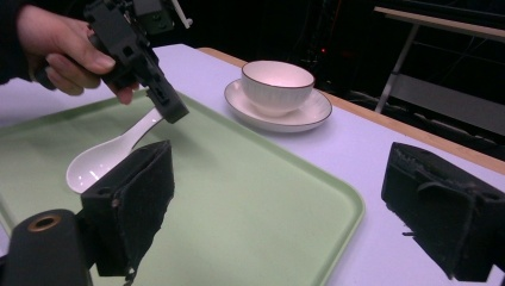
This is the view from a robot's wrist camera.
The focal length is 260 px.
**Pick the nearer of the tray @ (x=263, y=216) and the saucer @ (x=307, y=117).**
the tray

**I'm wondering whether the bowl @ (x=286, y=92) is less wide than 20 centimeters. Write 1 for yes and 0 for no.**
1

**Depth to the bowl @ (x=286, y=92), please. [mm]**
365 millimeters

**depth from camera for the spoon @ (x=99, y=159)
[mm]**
276 millimeters

